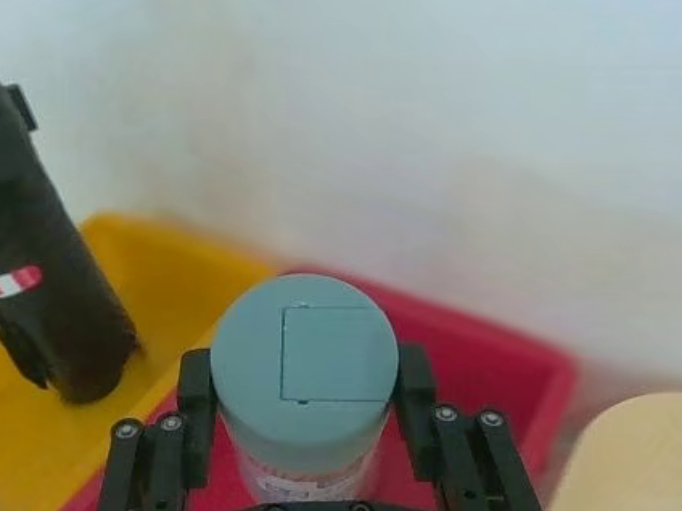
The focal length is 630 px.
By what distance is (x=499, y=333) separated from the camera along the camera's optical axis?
359mm

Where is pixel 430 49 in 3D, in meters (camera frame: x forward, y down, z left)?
(0.288, -0.094, -0.040)

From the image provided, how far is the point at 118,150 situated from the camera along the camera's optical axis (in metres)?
0.466

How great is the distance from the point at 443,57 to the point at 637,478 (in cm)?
23.0

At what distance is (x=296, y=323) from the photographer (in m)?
0.154

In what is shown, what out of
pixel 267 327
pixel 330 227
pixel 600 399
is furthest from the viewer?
pixel 330 227

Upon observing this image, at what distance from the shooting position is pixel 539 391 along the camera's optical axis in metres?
0.347

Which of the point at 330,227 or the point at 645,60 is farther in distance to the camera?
the point at 330,227

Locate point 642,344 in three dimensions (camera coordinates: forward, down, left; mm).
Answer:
(325, 43, -147)

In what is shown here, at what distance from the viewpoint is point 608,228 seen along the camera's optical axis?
0.975ft

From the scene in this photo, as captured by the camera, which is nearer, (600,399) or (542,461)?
(542,461)

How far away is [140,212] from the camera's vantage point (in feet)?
1.638

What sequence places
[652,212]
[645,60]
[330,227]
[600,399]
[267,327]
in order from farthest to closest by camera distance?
[330,227], [600,399], [652,212], [645,60], [267,327]

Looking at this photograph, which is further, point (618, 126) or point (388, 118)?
point (388, 118)

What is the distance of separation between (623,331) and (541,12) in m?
0.163

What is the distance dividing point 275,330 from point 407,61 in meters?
0.187

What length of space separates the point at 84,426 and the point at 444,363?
0.236 m

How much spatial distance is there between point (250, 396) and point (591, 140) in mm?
199

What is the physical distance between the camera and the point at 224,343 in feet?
0.498

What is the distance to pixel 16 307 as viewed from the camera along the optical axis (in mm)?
229

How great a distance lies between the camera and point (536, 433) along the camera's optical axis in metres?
0.305

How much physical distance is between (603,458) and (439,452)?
0.664ft

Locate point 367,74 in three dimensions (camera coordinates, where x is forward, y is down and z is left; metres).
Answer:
(0.313, -0.090, -0.013)
